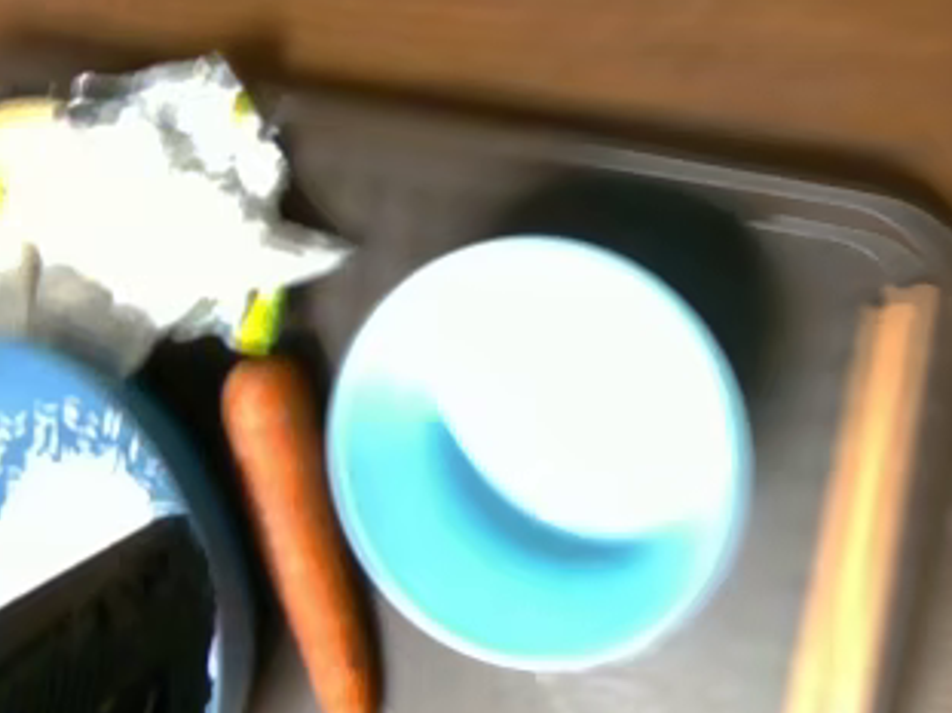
**If the camera had to face away from the carrot, which way would it rotate, right or left?
A. left B. right**
B

**To slide the carrot away from the centre of the photo, which side of it should you push on, right or left?
A. left B. right**
B

